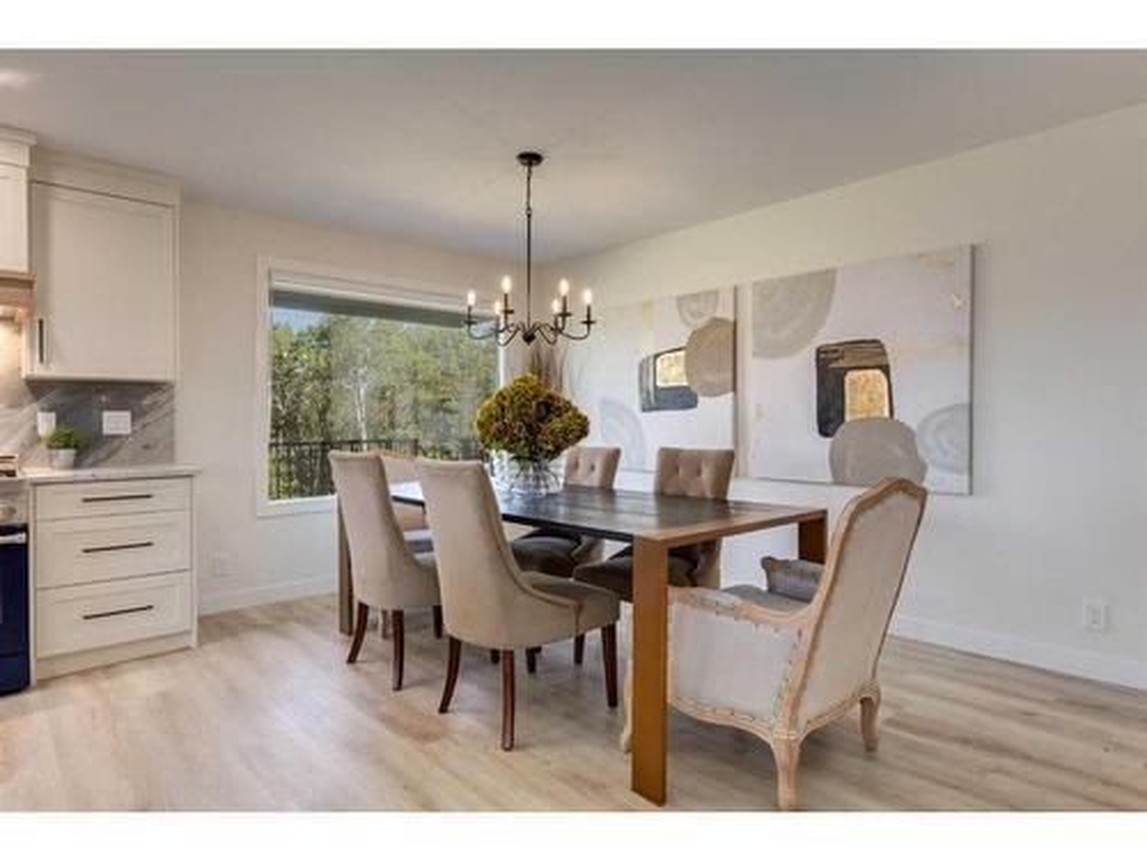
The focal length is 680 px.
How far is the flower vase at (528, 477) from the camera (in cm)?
334.8
